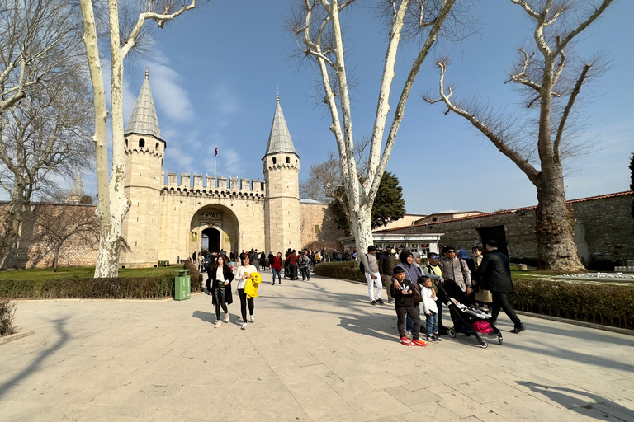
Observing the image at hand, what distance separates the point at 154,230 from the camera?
81.3ft

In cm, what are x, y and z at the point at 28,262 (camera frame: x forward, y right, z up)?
(2377, -2377, -425)

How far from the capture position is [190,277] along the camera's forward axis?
34.6 feet

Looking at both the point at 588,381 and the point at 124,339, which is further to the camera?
the point at 124,339

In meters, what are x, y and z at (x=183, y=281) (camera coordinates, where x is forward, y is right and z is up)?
(9.56, -4.42, -2.34)

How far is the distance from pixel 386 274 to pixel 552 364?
4.32m

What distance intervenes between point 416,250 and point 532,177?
8681 millimetres

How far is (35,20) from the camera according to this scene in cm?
1238

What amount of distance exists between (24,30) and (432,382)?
20092 mm

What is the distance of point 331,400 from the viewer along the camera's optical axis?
2.78m

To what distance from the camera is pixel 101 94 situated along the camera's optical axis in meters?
10.7

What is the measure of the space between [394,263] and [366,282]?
5218 mm

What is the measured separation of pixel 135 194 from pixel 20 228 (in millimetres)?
9658

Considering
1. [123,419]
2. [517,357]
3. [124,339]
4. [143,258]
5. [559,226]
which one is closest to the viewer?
[123,419]

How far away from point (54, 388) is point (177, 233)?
25786 mm

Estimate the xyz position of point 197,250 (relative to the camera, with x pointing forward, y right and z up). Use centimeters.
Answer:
(2906, -1202, -403)

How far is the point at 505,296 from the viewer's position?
502 centimetres

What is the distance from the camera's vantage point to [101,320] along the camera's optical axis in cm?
646

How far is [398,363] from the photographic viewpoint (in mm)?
3705

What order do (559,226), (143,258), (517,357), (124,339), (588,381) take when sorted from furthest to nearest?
(143,258)
(559,226)
(124,339)
(517,357)
(588,381)

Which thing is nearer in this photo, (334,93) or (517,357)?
(517,357)

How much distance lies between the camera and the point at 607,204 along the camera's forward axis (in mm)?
15875

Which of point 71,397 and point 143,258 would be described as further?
point 143,258
